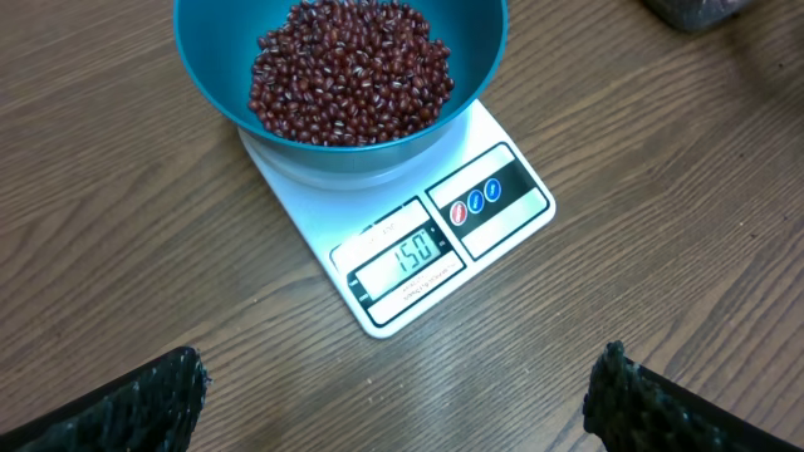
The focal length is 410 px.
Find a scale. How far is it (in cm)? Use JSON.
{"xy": [504, 206], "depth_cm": 26.8}
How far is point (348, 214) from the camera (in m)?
0.256
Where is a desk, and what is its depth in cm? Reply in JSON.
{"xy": [126, 251], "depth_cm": 26.2}
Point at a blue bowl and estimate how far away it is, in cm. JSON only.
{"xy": [206, 50], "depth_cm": 21.2}
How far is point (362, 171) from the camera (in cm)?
21.9
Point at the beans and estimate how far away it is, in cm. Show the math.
Pixel: (346, 69)
Endpoints: (251, 73), (447, 73)
Size in pixels = 447 - 251 = 196 px
Real size ≈ 12.3 cm
Depth = focal length * real size / size in pixels = 410 * 12.3 / 196 = 25.7 cm
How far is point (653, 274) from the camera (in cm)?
27.9
